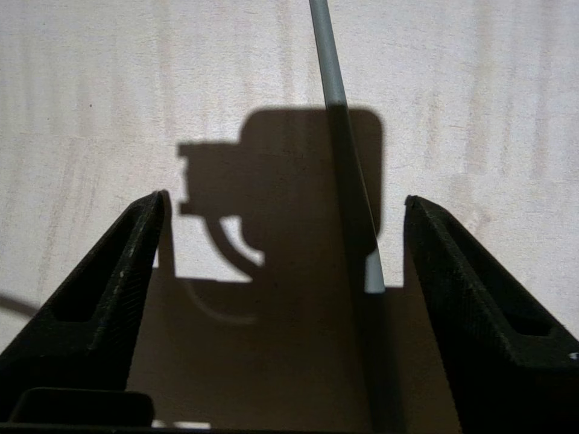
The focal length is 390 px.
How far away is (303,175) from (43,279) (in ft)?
0.305

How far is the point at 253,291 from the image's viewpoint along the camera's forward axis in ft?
0.429

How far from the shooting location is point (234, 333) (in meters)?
0.132

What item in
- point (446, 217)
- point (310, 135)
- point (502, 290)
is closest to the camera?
point (502, 290)

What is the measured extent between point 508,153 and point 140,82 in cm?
12.2

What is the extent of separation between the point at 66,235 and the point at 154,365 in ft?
0.175

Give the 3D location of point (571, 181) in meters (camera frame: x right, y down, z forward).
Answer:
(0.094, -0.012, 0.140)

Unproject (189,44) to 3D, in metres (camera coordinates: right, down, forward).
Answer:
(-0.031, -0.053, 0.119)

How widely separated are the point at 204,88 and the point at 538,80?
0.352 ft

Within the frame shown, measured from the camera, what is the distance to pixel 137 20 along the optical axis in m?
0.117

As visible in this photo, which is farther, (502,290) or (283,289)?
(283,289)

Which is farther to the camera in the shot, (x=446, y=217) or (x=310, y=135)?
(x=310, y=135)

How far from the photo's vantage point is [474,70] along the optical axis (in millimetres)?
131

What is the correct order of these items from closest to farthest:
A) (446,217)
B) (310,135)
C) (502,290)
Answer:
(502,290) < (446,217) < (310,135)

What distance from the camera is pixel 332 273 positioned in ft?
0.436

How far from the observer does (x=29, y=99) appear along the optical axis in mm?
117

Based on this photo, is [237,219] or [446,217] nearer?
[446,217]

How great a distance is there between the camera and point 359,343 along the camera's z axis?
13.6cm

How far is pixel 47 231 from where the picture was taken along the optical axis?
0.121 metres

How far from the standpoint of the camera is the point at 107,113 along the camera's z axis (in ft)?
0.392

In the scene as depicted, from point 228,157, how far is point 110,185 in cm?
3.9

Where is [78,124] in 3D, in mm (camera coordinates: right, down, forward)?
(-67, -29, 119)

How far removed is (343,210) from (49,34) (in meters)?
0.108
